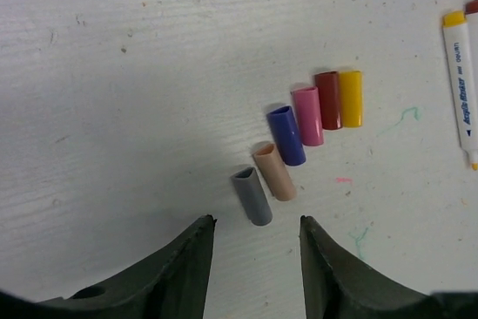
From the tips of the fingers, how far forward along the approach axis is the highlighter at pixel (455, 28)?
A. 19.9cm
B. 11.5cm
B
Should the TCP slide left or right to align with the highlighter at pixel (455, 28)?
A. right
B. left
A
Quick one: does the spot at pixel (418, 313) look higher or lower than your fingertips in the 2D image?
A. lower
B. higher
A
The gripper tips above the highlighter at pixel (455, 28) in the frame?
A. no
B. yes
A
